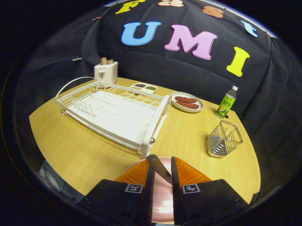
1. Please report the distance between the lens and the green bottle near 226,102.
About 0.413 m.
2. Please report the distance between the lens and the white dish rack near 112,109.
About 0.393 m.
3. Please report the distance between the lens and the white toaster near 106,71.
About 0.491 m.
